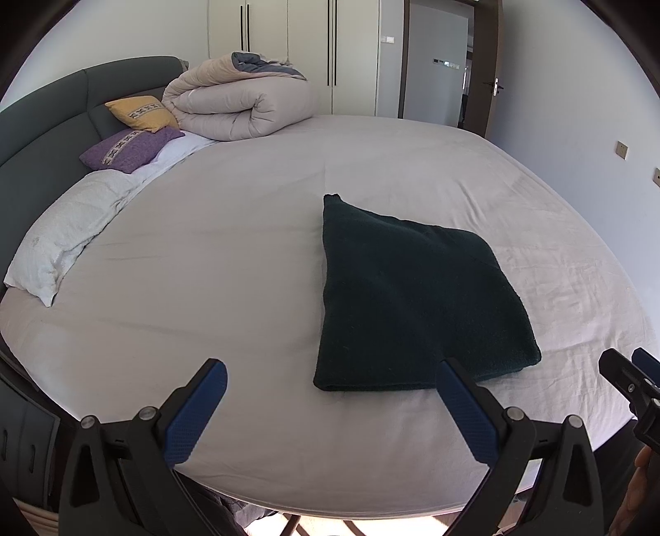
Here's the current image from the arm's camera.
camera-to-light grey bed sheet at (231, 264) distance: 15.3 in
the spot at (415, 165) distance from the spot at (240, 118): 31.9 in
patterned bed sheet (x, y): not in frame
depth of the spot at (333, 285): 11.9 in
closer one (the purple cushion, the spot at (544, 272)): the spot at (544, 272)
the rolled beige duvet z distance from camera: 33.4 in
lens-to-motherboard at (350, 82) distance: not in view
